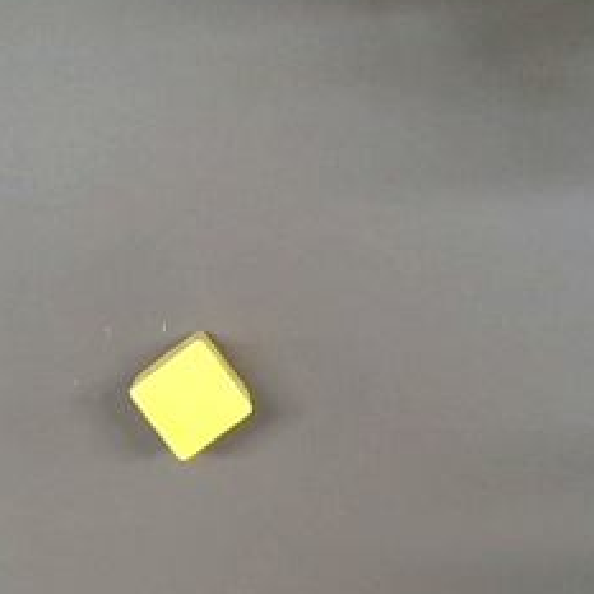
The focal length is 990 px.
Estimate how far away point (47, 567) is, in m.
0.602
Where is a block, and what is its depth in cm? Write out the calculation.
Location: (192, 396)
Edge pixels: (160, 355), (223, 438)
Apparent span = √((223 - 160)² + (438 - 355)²) = 104 px
Physical span ≈ 5.6 cm
Distance from the camera = focal length · physical span / apparent span = 990 · 5.6 / 104 = 53.3 cm
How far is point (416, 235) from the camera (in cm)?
56.0
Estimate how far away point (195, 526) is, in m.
0.595
